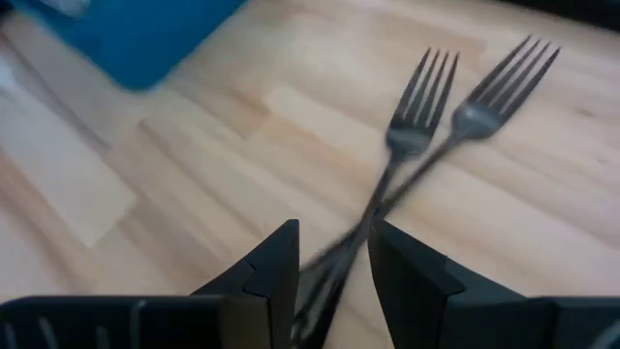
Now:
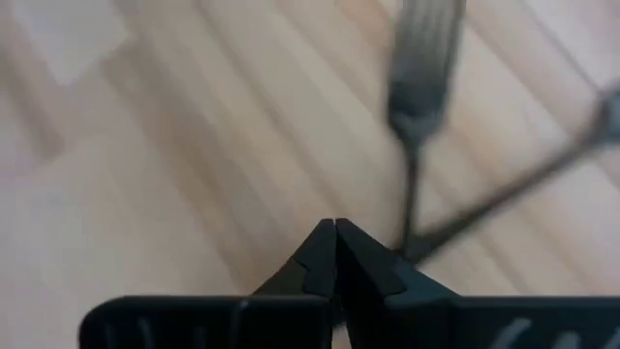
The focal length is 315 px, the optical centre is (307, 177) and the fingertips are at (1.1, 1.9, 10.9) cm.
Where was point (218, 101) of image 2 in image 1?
[205, 225]
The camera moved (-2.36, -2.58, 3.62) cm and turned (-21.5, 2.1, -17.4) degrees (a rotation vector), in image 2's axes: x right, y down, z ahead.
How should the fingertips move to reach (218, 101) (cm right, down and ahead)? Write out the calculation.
In image 1: (205, 225)
Lens distortion: small
Without the rotation = (205, 225) rotated by (21.5, -2.1, 17.4) degrees = (197, 70)
Disparity in y = 70 - 101 = -31 px
Pixels from centre = 70 - 177 = -107 px
Depth = (focal length × move down - pixels from centre × move ahead) / disparity = (315 × (-2.58) - (-107) × 3.62) / (-31) = (-812.7 - (-387.34)) / (-31) = -425.36 / (-31) = 13.7 cm
Right of the camera = (x - centre x) × depth / focal length = (218 - 307) × 13.7 / 315 = -3.9 cm
Down from the camera = (y - centre y) × depth / focal length = (101 - 177) × 13.7 / 315 = -3.3 cm
From the fingertips = (right, down, depth) - fingertips = (-3.9, -3.3, 13.7) - (1.1, 1.9, 10.9) = (-5.0, -5.2, 2.8) cm
Between the fingers? no
